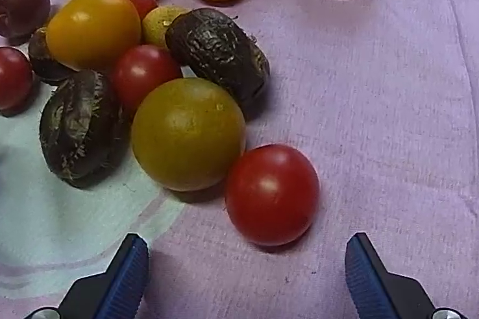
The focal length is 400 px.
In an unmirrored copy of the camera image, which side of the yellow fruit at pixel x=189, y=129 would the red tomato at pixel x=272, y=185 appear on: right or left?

Right.

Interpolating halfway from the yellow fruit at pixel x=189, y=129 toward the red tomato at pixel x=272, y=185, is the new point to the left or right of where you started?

Right.

